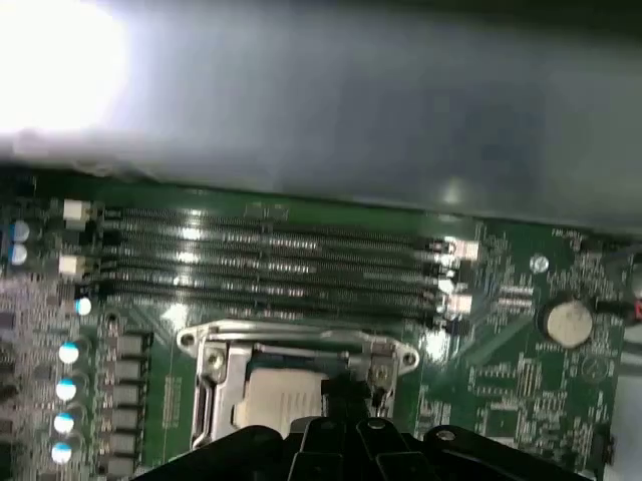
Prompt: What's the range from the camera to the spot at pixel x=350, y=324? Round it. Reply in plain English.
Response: Estimated at 17 centimetres.

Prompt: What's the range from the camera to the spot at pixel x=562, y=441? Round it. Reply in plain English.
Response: Estimated at 18 centimetres.

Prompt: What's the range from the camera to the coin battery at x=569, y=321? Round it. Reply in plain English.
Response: Estimated at 17 centimetres.

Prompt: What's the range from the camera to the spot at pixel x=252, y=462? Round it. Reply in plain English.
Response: Estimated at 10 centimetres.

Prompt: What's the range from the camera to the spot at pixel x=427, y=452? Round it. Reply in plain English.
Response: Estimated at 11 centimetres.

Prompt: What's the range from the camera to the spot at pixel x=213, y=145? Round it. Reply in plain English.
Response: Estimated at 18 centimetres.

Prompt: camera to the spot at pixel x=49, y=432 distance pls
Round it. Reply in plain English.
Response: Roughly 17 centimetres from the viewpoint.

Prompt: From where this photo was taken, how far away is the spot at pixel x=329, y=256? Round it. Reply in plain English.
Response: Maybe 17 centimetres.

